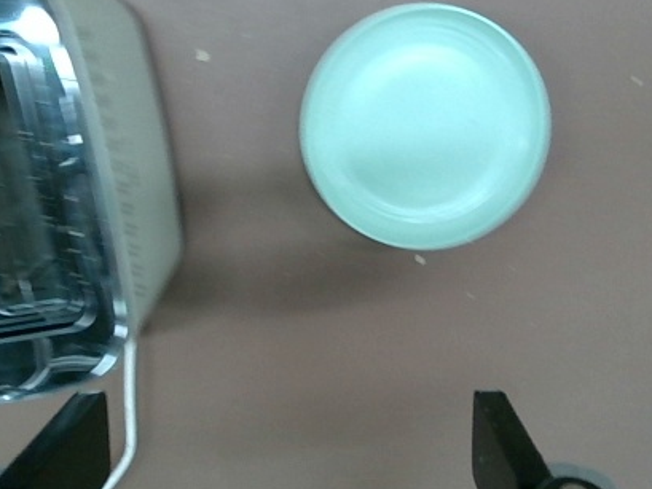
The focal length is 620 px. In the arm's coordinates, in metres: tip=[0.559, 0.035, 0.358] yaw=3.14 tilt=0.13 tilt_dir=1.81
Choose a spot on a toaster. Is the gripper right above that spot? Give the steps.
Toaster: pixel (24, 69)
Going straight down, the gripper lands at: (304, 157)
Offset right in the image ≈ -0.143 m
Offset up in the image ≈ 0.082 m
Image right, in the arm's axes = (cos(yaw), sin(yaw)) = (cos(3.14), sin(3.14)) = (-1.000, 0.002)
Image up, in the arm's axes = (-sin(yaw), cos(yaw)) = (-0.002, -1.000)
Move = offset right * image right + offset up * image up = -0.143 * (-1.000, 0.002) + 0.082 * (-0.002, -1.000) = (0.143, -0.082) m
Target = tip + move = (0.559, 0.035) + (0.143, -0.082) = (0.702, -0.047) m
Length of the move = sqrt(0.143^2 + (-0.082)^2) = 0.165 m
Lined up (within 0.02 m)? 0.165 >= 0.02, so no
